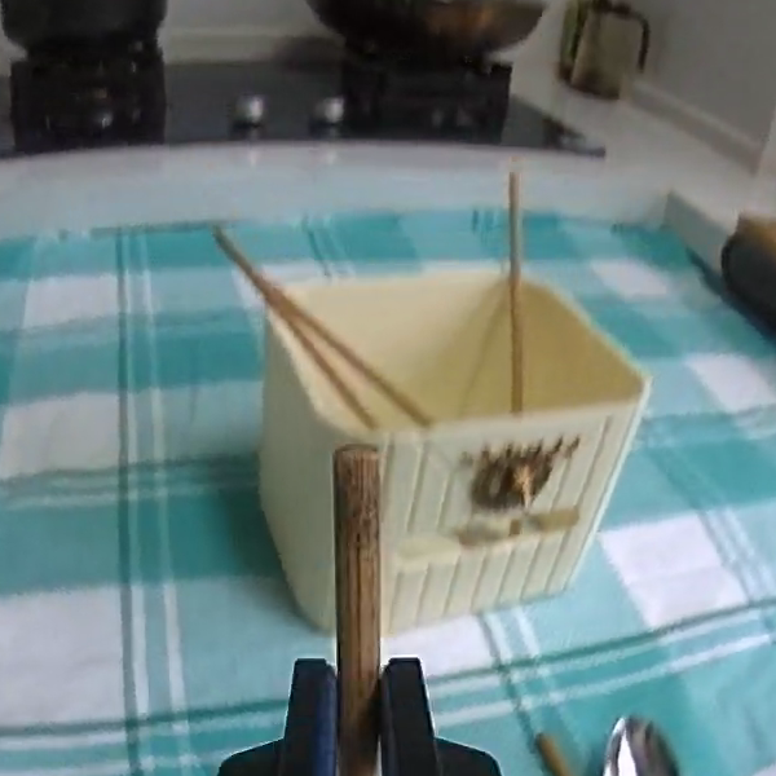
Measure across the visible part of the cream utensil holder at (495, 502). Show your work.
Real span ≈ 18.2 cm
Edges: (448, 271), (460, 615)
Apparent span = √((460 - 448)² + (615 - 271)²) = 344 px
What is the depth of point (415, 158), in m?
0.786
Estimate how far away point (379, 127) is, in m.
0.859
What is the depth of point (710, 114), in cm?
101.0
